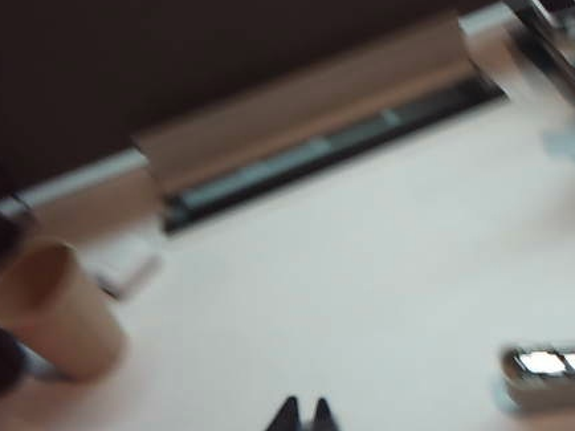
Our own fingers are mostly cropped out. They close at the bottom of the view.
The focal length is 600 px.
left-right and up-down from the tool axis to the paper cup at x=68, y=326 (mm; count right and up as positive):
[-204, -222]
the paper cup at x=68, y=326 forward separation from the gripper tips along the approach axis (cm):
26.0
